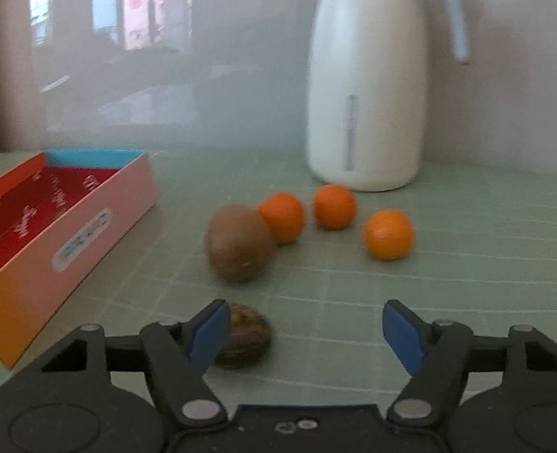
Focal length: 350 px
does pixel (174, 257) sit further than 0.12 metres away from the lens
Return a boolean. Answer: True
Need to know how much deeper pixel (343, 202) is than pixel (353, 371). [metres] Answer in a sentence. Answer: I'd say 0.113 metres.
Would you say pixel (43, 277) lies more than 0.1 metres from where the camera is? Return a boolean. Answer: True
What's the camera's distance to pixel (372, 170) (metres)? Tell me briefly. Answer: 0.357 metres from the camera.
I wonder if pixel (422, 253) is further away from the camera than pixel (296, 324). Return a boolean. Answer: True
